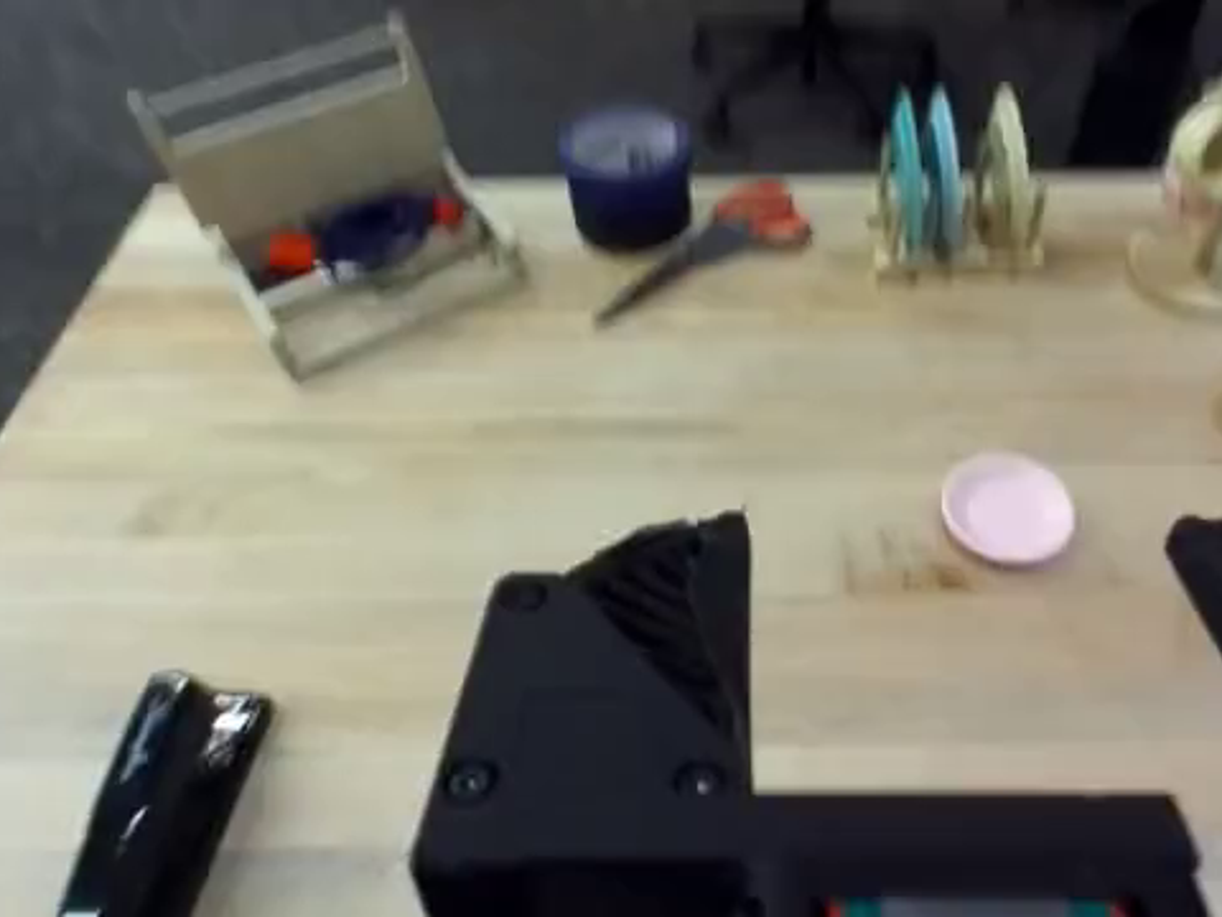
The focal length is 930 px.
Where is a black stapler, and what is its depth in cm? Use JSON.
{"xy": [164, 790], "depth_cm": 42.0}
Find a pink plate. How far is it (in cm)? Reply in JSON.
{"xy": [1006, 510], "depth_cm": 56.2}
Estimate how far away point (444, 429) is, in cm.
61.1
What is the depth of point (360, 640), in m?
0.518
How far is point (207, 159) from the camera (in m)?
0.611
